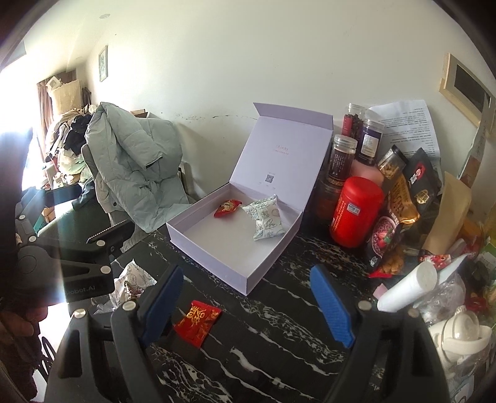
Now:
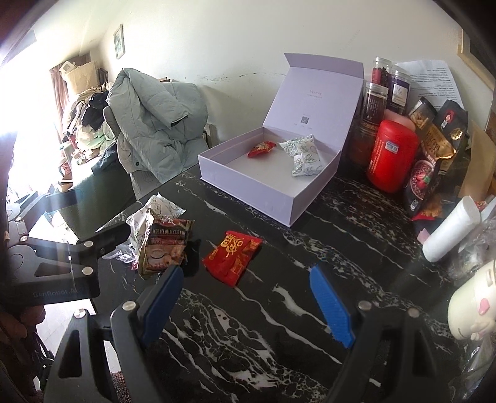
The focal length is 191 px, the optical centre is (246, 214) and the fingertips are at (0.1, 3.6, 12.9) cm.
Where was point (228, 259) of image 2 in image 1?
[193, 328]
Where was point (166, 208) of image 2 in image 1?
[140, 278]
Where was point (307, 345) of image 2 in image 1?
[257, 393]
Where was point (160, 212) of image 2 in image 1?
[136, 283]
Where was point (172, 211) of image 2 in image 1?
[146, 281]
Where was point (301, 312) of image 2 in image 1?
[253, 369]
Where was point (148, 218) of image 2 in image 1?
[126, 290]
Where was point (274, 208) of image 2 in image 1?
[232, 280]
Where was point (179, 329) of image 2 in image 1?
[160, 378]
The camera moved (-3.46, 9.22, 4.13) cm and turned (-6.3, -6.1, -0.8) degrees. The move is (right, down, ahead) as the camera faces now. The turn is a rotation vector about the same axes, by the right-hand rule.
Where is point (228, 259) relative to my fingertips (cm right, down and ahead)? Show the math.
In image 1: (193, 328)
Lens distortion: too large to triangulate
Depth: about 24.0 cm
Right of the camera = (x - centre x) * depth / focal length = (228 - 246) * 24.0 / 191 = -2.3 cm
Down from the camera = (y - centre y) * depth / focal length = (259 - 214) * 24.0 / 191 = 5.7 cm
From the fingertips = (right, down, depth) - fingertips = (-2.3, 5.7, 24.0) - (0.1, 3.6, 12.9) = (-2.4, 2.1, 11.1) cm
Would closing now pinch that exact spot? no
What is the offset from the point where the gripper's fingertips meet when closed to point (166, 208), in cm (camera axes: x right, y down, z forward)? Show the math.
In image 1: (140, 278)
Lens distortion: too large to triangulate
Depth: about 29.5 cm
Right of the camera: about -13.1 cm
Down from the camera: about -1.1 cm
From the fingertips = (right, down, depth) - fingertips = (-13.1, -1.1, 29.5) - (0.1, 3.6, 12.9) = (-13.2, -4.7, 16.6) cm
Would closing now pinch that exact spot? no
